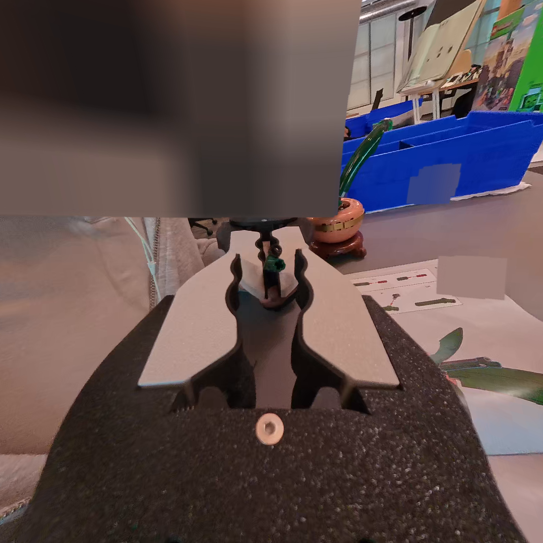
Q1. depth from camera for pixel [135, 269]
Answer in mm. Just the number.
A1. 210

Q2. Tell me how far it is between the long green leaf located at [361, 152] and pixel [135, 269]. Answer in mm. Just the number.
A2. 278

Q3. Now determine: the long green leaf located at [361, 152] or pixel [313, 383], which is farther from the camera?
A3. long green leaf located at [361, 152]

